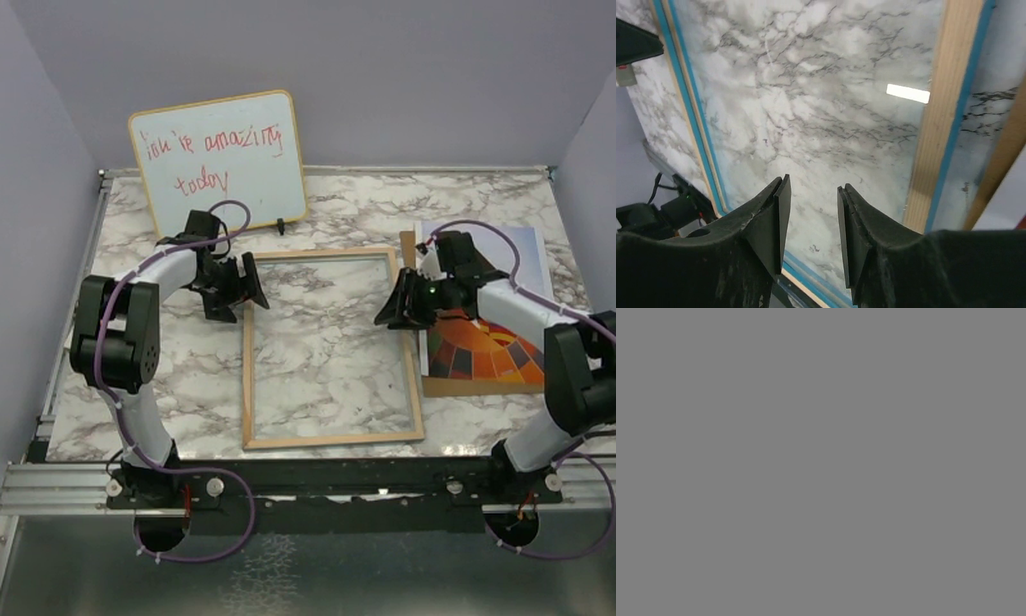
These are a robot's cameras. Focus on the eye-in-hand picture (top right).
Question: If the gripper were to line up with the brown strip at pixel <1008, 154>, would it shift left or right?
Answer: right

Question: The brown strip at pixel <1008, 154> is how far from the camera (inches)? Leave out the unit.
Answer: 4.9

